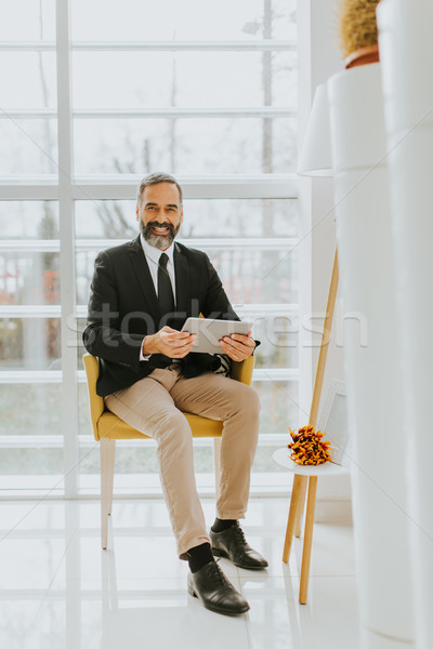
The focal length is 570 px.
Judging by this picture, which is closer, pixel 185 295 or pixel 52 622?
pixel 52 622

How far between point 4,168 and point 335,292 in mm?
1788

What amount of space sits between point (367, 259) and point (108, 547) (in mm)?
2073

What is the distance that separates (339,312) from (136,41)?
160cm

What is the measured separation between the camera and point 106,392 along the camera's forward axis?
2.09 metres

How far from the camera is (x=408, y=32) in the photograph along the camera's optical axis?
1.04 ft

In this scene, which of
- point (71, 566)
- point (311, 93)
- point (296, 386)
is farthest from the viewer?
point (296, 386)

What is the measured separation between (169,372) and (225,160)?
116 centimetres

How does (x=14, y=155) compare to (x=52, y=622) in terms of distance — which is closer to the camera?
(x=52, y=622)

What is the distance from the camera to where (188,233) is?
2.81 meters

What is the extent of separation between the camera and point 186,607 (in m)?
1.73

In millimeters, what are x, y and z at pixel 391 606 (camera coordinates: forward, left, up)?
(413, -127, -205)

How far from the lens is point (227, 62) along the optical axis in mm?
2744

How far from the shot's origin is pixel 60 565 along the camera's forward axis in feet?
6.65

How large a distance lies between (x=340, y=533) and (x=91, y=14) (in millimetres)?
2595

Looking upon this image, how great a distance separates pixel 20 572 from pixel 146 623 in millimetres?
580

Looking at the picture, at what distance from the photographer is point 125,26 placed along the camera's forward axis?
2.71m

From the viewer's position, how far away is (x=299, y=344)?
2.74 metres

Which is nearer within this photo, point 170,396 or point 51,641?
point 51,641

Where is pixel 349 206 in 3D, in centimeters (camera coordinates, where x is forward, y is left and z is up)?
(37, -9, 8)

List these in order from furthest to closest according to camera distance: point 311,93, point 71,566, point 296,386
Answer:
point 296,386
point 311,93
point 71,566

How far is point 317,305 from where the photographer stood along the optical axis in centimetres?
246

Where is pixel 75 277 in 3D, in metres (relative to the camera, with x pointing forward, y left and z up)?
(2.76, 0.69, 0.23)
